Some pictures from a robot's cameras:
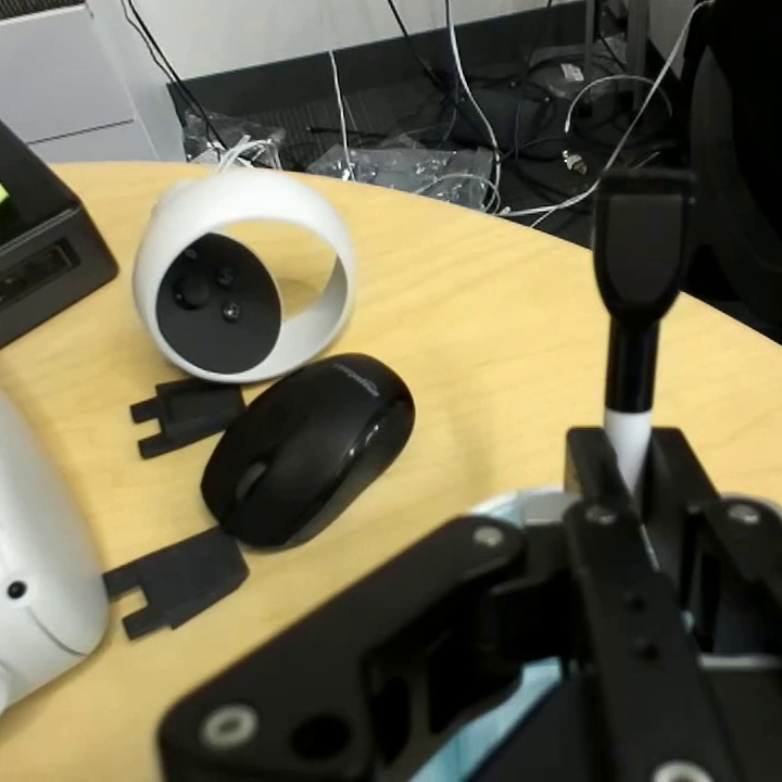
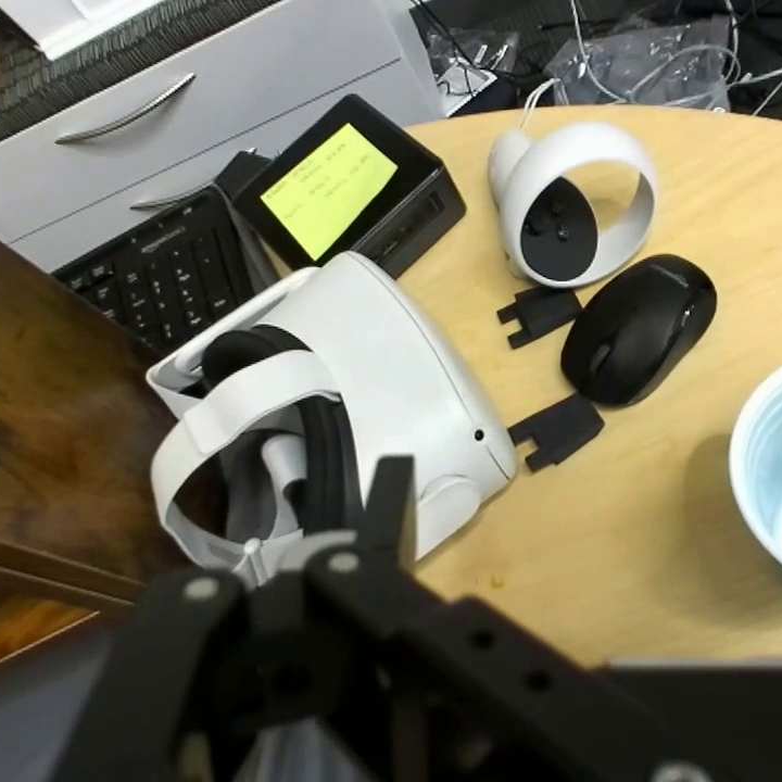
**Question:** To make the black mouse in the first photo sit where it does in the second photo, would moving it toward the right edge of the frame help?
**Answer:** Yes.

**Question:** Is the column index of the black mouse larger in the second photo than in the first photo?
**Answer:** Yes.

